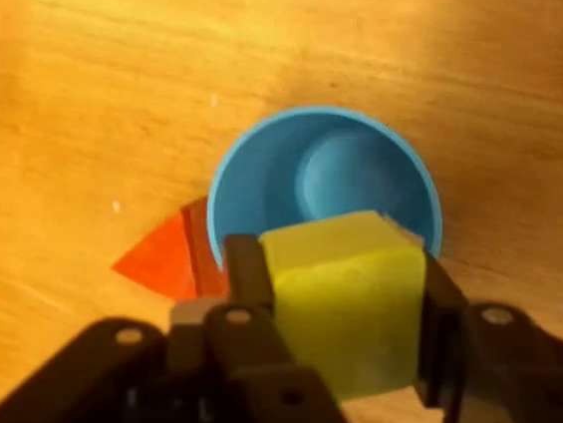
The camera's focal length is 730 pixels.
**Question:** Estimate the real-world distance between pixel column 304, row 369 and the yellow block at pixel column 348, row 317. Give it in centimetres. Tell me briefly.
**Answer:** Somewhere around 4.6 centimetres.

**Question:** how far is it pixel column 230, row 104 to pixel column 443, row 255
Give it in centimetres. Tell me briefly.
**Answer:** Around 11.7 centimetres.

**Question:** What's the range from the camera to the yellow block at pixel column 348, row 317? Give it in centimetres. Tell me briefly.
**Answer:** Close to 14.8 centimetres.

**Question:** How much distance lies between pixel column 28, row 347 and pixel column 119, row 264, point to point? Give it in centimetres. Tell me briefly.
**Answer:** The distance is about 9.7 centimetres.

